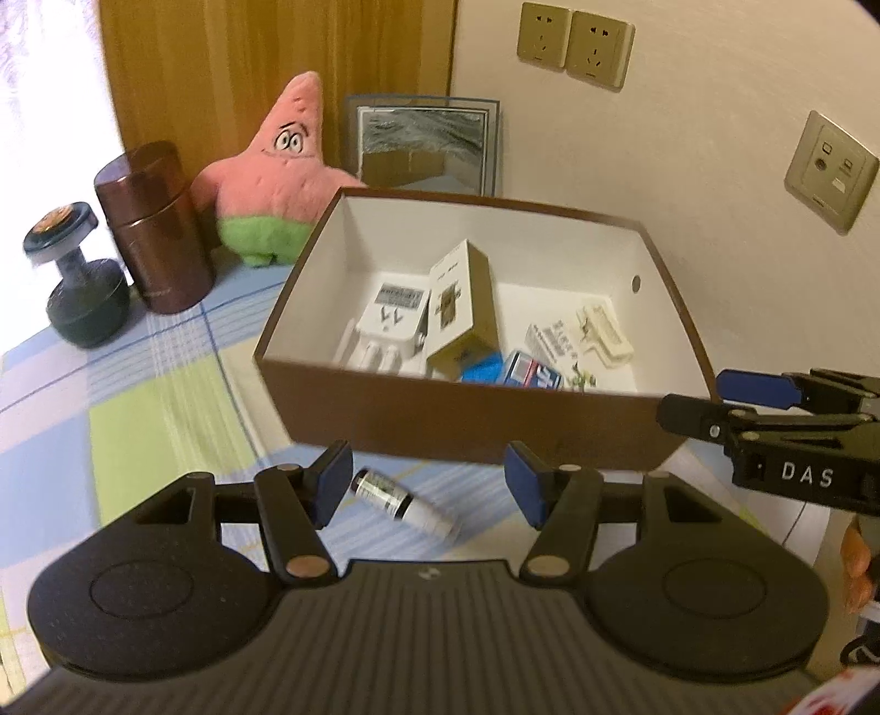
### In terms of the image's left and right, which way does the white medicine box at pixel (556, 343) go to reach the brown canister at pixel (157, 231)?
Left

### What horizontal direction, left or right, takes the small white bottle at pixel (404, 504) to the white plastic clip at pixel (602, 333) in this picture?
Right

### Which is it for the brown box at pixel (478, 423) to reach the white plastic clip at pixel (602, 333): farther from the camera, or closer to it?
Farther

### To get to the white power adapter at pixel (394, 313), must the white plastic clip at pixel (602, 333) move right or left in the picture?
Left

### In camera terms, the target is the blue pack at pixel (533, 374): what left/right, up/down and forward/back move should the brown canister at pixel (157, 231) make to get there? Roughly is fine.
39 cm right, 15 cm down, 1 cm back

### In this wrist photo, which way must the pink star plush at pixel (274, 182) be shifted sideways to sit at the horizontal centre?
Right

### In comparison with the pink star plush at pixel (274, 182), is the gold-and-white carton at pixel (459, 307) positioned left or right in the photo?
Right

